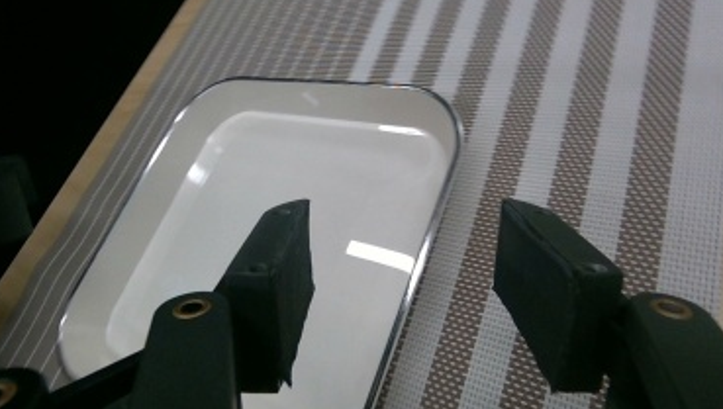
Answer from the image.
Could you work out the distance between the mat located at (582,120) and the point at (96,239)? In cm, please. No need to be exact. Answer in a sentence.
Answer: Measured in 3D, the distance from the mat located at (582,120) to the point at (96,239) is 24 cm.
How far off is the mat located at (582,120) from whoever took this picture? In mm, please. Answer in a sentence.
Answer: The z-distance from the camera to the mat located at (582,120) is 151 mm.
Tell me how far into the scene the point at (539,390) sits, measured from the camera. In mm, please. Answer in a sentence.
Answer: In camera coordinates, the point at (539,390) has a depth of 120 mm.
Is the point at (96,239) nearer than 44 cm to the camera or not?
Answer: yes
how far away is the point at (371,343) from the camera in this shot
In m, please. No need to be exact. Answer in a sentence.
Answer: The z-distance from the camera to the point at (371,343) is 0.15 m.
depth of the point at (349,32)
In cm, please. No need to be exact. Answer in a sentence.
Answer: From the viewpoint of this photo, the point at (349,32) is 22 cm away.
